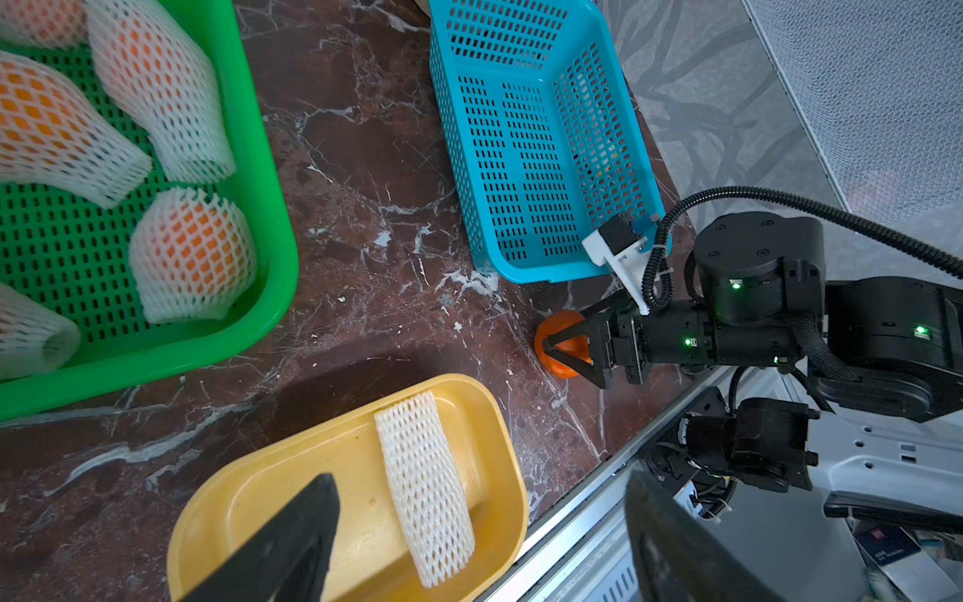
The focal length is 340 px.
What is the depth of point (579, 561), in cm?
38.1
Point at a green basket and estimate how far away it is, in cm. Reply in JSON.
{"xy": [92, 295], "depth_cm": 26.1}
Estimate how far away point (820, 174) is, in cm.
52.7
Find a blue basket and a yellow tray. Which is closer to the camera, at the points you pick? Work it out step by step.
Blue basket: at (546, 147), depth: about 50.5 cm
Yellow tray: at (252, 487), depth: about 27.1 cm
Compare the depths: 27.1 < 50.5
Answer: yellow tray
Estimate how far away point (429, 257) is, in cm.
39.2
